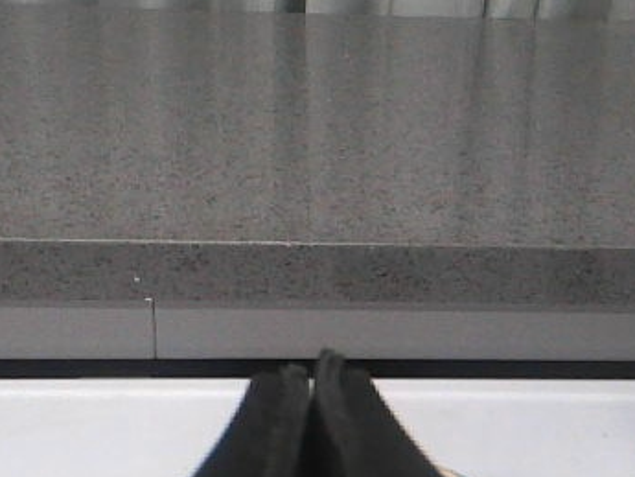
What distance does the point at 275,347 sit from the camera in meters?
0.561

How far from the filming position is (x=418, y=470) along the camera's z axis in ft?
0.302

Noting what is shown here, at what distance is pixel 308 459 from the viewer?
0.360 ft

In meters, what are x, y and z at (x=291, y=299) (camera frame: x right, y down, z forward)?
(-0.015, 0.036, 0.529)

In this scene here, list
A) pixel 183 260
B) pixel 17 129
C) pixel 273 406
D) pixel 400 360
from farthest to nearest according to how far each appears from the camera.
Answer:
pixel 17 129 → pixel 400 360 → pixel 183 260 → pixel 273 406

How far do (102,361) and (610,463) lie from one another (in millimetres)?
304

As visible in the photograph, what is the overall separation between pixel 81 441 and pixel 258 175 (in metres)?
0.208

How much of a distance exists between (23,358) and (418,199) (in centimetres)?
26.6

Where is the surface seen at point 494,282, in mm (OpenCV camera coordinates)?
(103, 26, 527)

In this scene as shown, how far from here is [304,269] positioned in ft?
1.708

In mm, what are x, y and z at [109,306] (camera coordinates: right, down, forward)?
(-125, 41, 543)

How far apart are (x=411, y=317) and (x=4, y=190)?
0.880 ft

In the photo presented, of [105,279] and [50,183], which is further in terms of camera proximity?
[50,183]

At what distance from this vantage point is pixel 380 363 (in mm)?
570

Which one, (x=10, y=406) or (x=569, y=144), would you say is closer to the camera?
(x=10, y=406)

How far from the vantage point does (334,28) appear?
101.9cm

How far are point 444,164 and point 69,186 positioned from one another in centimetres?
25.6

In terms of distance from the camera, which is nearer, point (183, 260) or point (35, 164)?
point (183, 260)

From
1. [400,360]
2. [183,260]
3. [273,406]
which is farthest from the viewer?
[400,360]

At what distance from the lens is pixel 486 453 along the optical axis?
1.640 feet

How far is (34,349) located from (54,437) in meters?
0.071

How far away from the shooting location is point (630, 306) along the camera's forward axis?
54.0 cm

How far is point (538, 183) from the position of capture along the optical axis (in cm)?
60.8
